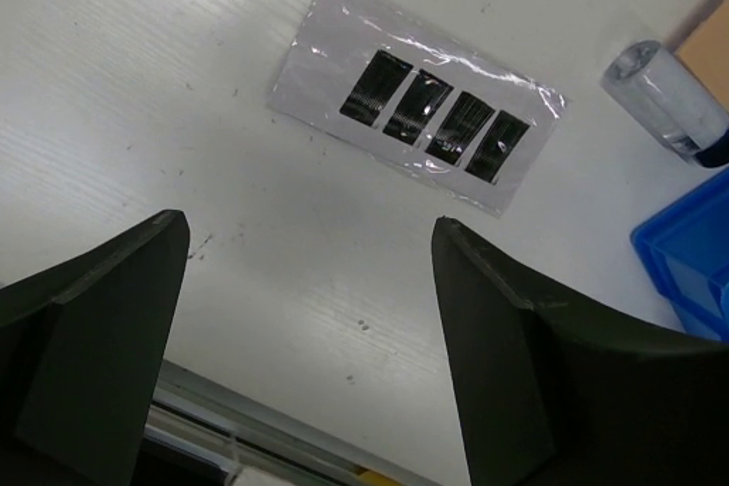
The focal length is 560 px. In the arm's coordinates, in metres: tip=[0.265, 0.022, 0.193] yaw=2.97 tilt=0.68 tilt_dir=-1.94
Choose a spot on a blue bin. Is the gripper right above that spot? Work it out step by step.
Blue bin: at (711, 251)
Spot straight below the gripper: (270, 125)
Error right in the image ~ 0.257 m
Error up in the image ~ -0.072 m
Image right, in the arm's axes = (cos(yaw), sin(yaw)) = (cos(2.97), sin(2.97)) = (-0.985, 0.171)
Image up, in the arm's axes = (-sin(yaw), cos(yaw)) = (-0.171, -0.985)
Move = error right * image right + error up * image up = 0.257 * (-0.985, 0.171) + (-0.072) * (-0.171, -0.985) = (-0.241, 0.115) m
Goal = tip + move = (0.265, 0.022) + (-0.241, 0.115) = (0.024, 0.137) m
Distance to move = sqrt((-0.241)**2 + 0.115**2) = 0.267 m
Lined up (within 0.02 m)? 0.267 >= 0.02, so no
